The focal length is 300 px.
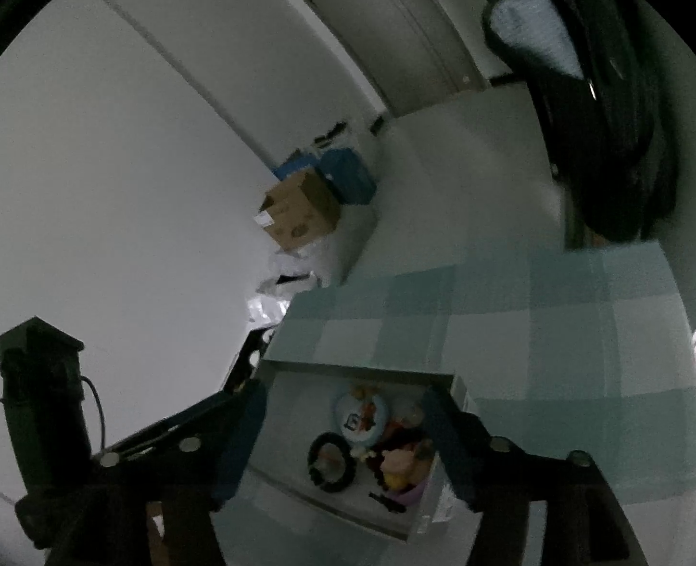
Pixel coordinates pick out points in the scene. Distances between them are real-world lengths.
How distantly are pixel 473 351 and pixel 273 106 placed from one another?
1.568m

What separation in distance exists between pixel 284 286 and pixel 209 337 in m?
0.342

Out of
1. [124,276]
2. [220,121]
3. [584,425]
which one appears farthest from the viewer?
[220,121]

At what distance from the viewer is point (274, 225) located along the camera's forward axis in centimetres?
111.4

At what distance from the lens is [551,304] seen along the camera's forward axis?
0.184 m

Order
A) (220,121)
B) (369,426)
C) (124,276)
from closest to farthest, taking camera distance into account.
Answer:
1. (369,426)
2. (124,276)
3. (220,121)

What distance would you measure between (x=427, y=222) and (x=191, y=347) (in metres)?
0.957

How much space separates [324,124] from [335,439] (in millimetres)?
1812

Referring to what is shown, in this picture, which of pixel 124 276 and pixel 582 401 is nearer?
pixel 582 401

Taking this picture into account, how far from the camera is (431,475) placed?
0.382 feet

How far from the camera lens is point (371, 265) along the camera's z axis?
3.476 feet

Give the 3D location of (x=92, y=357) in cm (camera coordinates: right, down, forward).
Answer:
(-78.5, 20.9, 63.0)

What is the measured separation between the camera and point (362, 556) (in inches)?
5.26

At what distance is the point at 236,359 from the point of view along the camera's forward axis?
103.1cm

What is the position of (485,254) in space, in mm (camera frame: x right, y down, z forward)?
(401, -88, 801)

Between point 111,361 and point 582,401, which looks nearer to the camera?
point 582,401

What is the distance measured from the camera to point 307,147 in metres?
1.495

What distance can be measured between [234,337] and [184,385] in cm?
27.4

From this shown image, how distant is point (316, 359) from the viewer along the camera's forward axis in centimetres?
29.2

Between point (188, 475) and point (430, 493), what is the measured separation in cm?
11.3

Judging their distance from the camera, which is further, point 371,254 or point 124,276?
point 371,254

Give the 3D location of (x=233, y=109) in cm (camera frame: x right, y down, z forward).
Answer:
(-52.4, -81.7, 113.5)

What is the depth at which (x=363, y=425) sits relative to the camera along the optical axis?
0.201m
